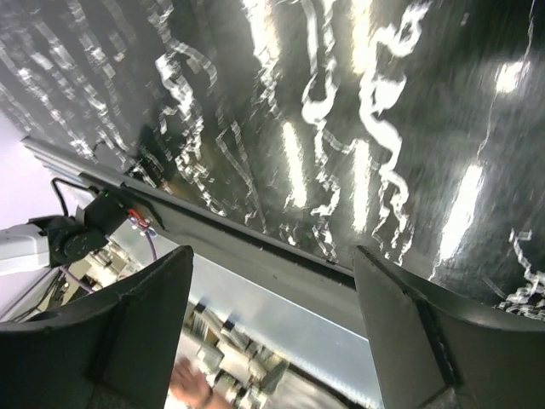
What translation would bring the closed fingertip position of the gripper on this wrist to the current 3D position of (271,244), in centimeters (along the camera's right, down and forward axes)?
(-0.4, 2.5, 25.2)

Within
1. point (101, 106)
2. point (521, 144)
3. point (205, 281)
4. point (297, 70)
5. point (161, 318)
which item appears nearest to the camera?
point (161, 318)

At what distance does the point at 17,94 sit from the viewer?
500 millimetres

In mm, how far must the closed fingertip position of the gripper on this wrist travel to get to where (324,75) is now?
108

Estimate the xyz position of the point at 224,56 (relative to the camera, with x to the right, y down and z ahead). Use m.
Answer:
(-0.034, -0.101, 0.221)

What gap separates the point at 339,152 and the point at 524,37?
11.6cm

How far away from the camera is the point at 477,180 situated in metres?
0.19

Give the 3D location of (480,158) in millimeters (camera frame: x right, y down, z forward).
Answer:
(109, -27, 175)

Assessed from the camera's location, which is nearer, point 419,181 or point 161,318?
point 161,318

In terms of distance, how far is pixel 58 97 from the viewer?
0.42 meters

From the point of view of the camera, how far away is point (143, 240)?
739mm

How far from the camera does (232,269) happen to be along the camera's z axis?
1.783 ft

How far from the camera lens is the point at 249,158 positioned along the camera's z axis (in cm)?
29.1

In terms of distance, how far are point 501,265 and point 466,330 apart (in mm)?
199

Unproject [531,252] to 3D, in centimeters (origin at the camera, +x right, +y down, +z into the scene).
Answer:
(15.7, 2.7, 20.2)

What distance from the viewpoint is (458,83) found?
0.506 ft

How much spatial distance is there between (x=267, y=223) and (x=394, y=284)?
269mm

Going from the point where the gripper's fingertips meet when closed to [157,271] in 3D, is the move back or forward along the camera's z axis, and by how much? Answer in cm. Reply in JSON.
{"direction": "back", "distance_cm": 4.0}

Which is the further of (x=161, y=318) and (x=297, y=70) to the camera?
(x=297, y=70)

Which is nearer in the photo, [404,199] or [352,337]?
[404,199]

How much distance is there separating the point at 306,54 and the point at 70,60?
27.9 cm

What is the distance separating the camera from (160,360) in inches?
4.27

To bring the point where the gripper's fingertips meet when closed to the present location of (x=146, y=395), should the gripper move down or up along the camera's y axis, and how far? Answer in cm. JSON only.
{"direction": "down", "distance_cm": 3.6}

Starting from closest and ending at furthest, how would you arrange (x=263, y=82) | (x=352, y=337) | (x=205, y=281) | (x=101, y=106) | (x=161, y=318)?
(x=161, y=318), (x=263, y=82), (x=101, y=106), (x=352, y=337), (x=205, y=281)

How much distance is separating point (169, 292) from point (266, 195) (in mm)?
212

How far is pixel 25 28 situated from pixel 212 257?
37.5cm

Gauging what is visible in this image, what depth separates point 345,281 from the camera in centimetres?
36.7
